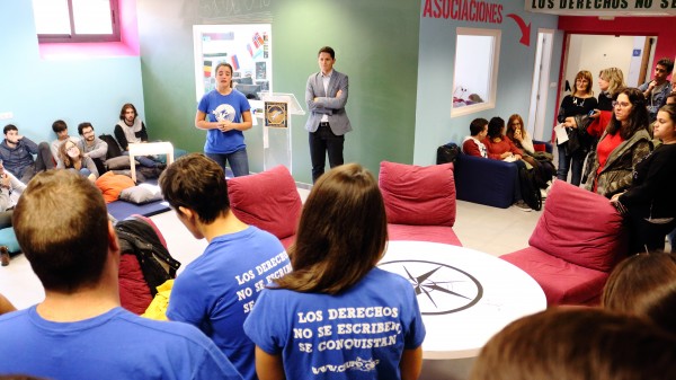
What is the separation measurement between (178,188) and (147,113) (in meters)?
7.17

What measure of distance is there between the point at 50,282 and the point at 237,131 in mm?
4336

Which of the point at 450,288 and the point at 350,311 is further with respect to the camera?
the point at 450,288

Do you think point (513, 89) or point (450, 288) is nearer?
point (450, 288)

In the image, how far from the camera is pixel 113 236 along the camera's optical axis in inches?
49.6

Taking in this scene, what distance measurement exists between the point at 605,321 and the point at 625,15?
8504 millimetres

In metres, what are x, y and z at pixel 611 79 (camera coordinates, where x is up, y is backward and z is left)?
(1.24, -6.03, -3.06)

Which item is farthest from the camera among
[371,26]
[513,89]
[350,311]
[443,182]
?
[513,89]

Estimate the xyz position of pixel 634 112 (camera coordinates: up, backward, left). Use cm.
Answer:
(62, -432, -238)

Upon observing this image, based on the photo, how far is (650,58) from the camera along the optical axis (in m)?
9.96

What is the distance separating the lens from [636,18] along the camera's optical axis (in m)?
8.34

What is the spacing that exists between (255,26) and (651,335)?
7.00 meters

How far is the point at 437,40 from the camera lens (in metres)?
6.13

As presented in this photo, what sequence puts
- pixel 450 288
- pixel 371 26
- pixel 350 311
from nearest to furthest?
pixel 350 311 → pixel 450 288 → pixel 371 26

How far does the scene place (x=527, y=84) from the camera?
27.1 feet

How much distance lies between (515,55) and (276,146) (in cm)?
370

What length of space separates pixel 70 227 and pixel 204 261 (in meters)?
0.70

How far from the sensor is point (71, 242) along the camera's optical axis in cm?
115

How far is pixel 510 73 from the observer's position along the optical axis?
7.70 m

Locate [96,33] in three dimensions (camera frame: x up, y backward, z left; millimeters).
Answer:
(2375, -8172, 3665)

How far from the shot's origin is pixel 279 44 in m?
6.84

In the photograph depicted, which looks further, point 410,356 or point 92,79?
point 92,79

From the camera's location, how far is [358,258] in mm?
1485
